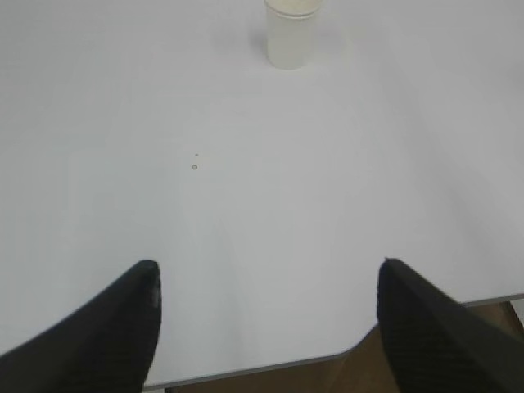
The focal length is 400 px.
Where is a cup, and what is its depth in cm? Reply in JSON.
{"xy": [290, 33], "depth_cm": 49.6}
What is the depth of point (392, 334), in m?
0.108
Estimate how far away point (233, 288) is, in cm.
36.4
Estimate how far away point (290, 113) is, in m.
0.497
